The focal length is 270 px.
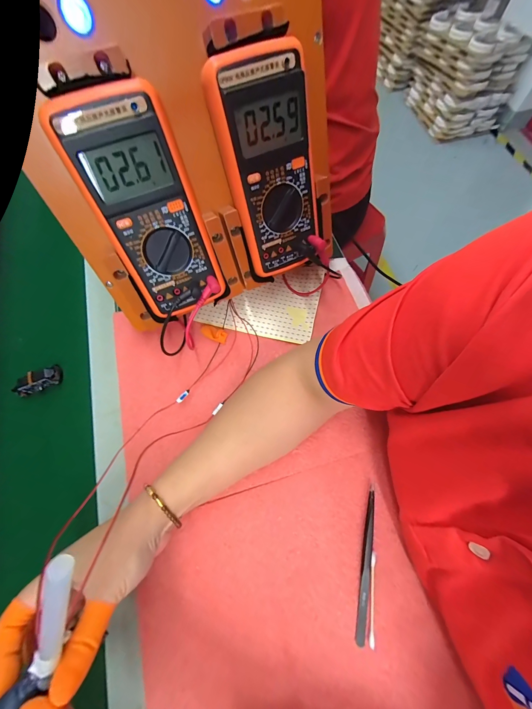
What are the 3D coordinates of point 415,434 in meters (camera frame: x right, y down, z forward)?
(0.120, 0.064, 0.213)

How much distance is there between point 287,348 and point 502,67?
6.527 feet

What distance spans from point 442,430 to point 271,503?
0.187 metres

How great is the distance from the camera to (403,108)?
159.6cm

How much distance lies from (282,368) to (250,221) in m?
0.156

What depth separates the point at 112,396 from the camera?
344 mm

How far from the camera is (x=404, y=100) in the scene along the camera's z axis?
1.576 metres

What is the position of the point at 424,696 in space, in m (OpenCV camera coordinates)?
(0.135, 0.291, 0.227)

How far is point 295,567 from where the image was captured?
265 mm

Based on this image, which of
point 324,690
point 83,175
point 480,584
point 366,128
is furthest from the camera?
point 366,128

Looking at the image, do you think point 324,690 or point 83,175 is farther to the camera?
point 324,690

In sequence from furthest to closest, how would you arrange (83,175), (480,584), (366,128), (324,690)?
(366,128), (324,690), (83,175), (480,584)

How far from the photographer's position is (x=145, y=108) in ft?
0.651

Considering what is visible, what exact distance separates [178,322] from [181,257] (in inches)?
4.43

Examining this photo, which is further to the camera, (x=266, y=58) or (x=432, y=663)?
(x=432, y=663)

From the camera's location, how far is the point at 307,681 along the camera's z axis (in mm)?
233

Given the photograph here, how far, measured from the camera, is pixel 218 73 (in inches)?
8.05

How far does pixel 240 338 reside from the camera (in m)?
0.359

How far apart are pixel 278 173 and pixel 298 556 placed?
38.0 centimetres

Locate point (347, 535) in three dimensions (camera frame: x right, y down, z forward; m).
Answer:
(0.084, 0.186, 0.274)

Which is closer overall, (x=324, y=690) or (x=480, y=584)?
(x=480, y=584)

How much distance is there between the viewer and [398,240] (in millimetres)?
2099

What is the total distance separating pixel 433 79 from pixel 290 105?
1943 millimetres
